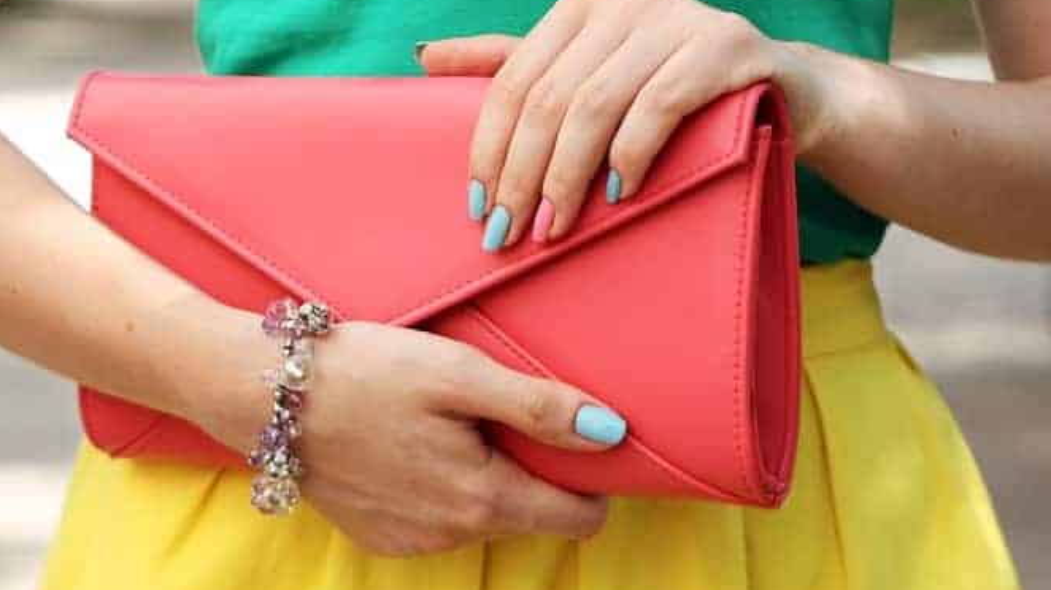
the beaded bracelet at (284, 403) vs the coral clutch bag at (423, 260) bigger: the coral clutch bag
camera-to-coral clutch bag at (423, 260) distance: 1.33 m
